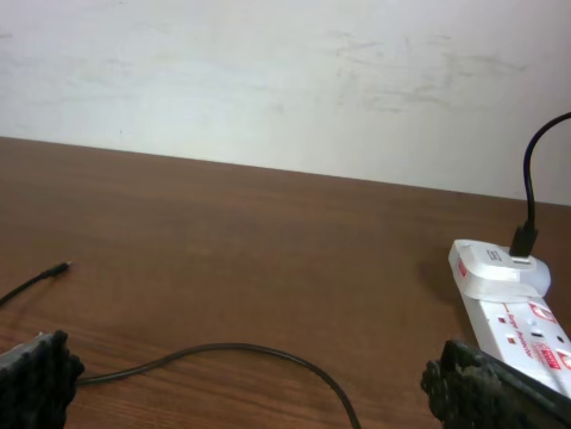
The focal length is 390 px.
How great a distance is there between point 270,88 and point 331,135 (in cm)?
11.5

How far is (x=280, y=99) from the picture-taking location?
1.897 ft

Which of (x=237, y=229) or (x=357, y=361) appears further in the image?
(x=237, y=229)

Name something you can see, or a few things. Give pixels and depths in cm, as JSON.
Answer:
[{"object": "white adapter", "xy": [499, 265], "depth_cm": 34.2}]

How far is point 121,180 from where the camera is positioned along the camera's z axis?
0.552m

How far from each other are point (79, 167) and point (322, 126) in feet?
1.262

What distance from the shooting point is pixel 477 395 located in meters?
0.081

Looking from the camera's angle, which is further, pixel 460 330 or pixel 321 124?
pixel 321 124

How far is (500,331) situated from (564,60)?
0.395 m

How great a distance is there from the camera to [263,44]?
54.4 cm

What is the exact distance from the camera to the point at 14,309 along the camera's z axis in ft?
1.041

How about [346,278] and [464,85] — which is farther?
[464,85]

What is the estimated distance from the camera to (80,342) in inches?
11.62

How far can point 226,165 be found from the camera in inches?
24.85

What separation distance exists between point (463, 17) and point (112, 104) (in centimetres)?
52.7

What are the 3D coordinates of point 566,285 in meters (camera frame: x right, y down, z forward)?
(0.295, 0.074, 0.425)

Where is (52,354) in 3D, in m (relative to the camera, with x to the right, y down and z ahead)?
(-0.052, 0.031, 0.082)

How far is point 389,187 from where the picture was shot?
60.6 centimetres
